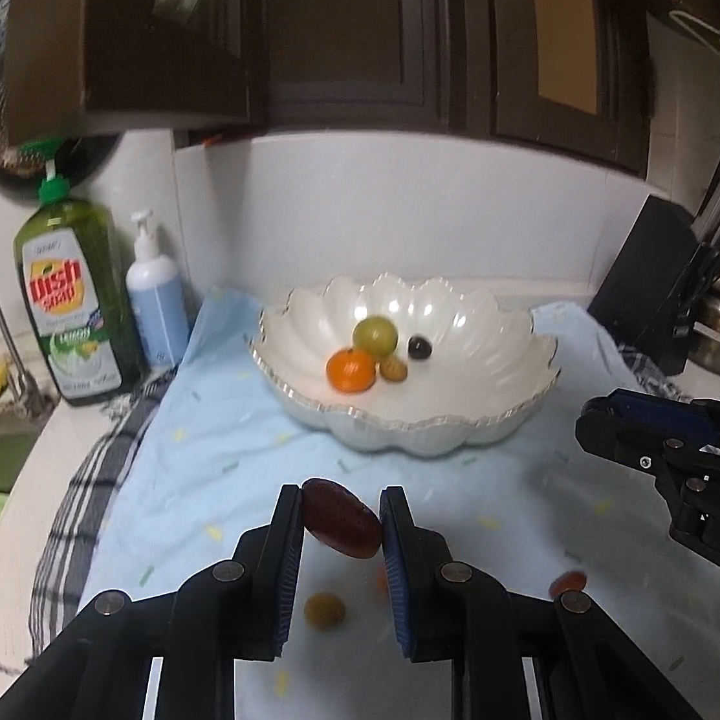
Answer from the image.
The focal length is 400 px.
- the dark red oblong fruit at [337, 518] len: 0.029 m.
- farther one between the dark red oblong fruit at [337, 518] and the blue cloth: The blue cloth.
- range the blue cloth at [527, 510] to the dark red oblong fruit at [337, 518]: 0.213 m.
